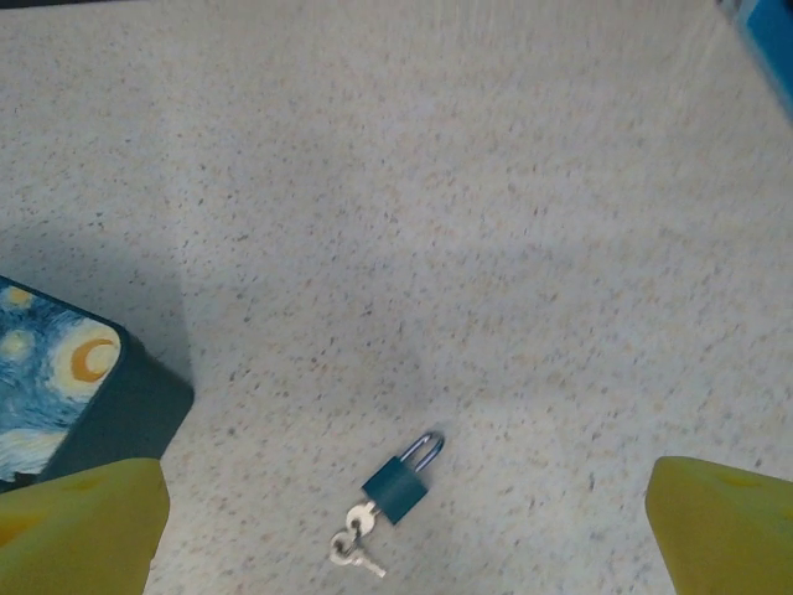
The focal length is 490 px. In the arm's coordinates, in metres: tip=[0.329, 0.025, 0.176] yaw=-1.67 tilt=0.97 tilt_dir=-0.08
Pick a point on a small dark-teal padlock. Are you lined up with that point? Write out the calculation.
Small dark-teal padlock: at (399, 485)
Where the gripper would land, going straight down: (413, 539)
Gap right in the image ≈ -0.006 m
Gap up in the image ≈ 0.023 m
Image right, in the arm's axes = (cos(yaw), sin(yaw)) = (cos(-1.67), sin(-1.67)) = (-0.099, -0.995)
Image up, in the arm's axes = (-sin(yaw), cos(yaw)) = (0.995, -0.099)
Move = gap right × image right + gap up × image up = -0.006 × (-0.099, -0.995) + 0.023 × (0.995, -0.099) = (0.023, 0.004) m
Target = tip + move = (0.329, 0.025) + (0.023, 0.004) = (0.352, 0.029) m
Length of the move = √(0.023² + 0.004²) = 0.023 m
Lined up (within 0.02 m)? 0.023 ≥ 0.02, so no
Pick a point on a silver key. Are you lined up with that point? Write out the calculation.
Silver key: at (361, 521)
Where the gripper would land, going straight down: (413, 539)
Gap right in the image ≈ -0.026 m
Gap up in the image ≈ 0.007 m
Image right, in the arm's axes = (cos(yaw), sin(yaw)) = (cos(-1.67), sin(-1.67)) = (-0.099, -0.995)
Image up, in the arm's axes = (-sin(yaw), cos(yaw)) = (0.995, -0.099)
Move = gap right × image right + gap up × image up = -0.026 × (-0.099, -0.995) + 0.007 × (0.995, -0.099) = (0.010, 0.025) m
Target = tip + move = (0.329, 0.025) + (0.010, 0.025) = (0.339, 0.050) m
Length of the move = √(0.010² + 0.025²) = 0.027 m
Lined up (within 0.02 m)? 0.027 ≥ 0.02, so no
